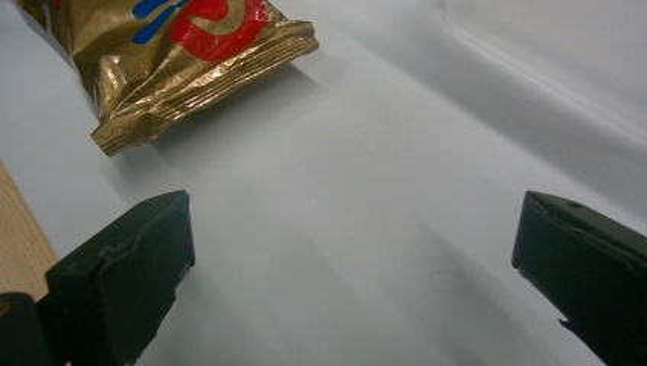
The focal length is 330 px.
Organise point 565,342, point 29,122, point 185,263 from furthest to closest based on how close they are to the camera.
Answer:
point 29,122 → point 565,342 → point 185,263

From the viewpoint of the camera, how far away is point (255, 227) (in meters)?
0.13

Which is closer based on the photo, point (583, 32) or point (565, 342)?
point (565, 342)

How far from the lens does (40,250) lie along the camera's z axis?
13.1cm

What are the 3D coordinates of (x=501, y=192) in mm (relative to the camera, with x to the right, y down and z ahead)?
(73, 4, 135)

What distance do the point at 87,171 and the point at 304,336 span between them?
0.391ft

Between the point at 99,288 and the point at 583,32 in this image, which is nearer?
the point at 99,288

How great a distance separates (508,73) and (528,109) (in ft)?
0.07

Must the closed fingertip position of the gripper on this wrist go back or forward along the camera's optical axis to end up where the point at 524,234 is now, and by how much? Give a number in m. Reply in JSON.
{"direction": "back", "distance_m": 0.030}

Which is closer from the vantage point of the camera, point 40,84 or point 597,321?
point 597,321

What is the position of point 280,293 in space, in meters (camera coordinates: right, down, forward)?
(-0.016, 0.040, 0.120)

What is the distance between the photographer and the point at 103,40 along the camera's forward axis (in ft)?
0.44

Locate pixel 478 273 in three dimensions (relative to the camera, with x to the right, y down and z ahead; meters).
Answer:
(0.056, 0.033, 0.120)

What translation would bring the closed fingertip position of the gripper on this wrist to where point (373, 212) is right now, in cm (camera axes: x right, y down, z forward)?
(1.1, 0.5, 2.0)

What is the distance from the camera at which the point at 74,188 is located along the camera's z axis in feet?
0.47

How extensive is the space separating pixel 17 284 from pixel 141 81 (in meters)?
0.09

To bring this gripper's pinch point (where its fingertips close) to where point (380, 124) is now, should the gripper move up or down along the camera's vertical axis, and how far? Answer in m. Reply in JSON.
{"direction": "up", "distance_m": 0.033}

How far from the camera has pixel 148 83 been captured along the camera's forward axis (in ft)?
0.41

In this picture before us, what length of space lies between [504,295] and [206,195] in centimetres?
12.0

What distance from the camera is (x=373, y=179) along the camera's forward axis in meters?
0.14

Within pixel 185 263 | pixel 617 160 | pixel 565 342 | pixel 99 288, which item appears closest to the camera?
pixel 99 288

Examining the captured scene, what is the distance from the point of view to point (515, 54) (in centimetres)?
16.9

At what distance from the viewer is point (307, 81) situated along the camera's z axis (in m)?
0.17

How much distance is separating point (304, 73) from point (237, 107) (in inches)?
1.51

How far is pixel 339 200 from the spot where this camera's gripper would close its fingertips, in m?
0.02

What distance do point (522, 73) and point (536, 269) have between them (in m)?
0.12

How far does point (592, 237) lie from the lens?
0.216 ft
